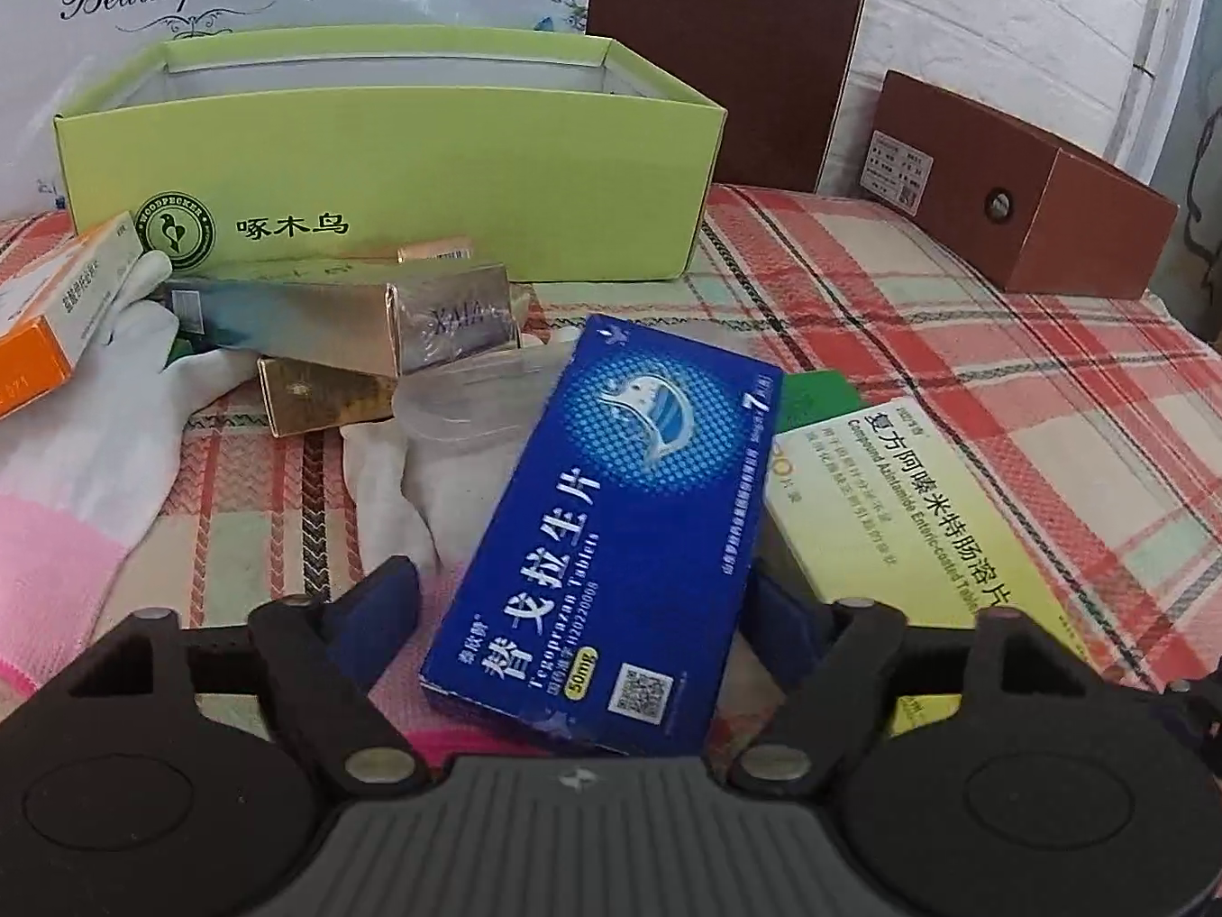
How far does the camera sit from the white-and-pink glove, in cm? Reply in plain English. Close to 17 centimeters.
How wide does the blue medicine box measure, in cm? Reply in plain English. I'd estimate 5 centimeters.
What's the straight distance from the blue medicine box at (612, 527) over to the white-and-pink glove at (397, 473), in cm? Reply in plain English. Just about 6 centimeters.
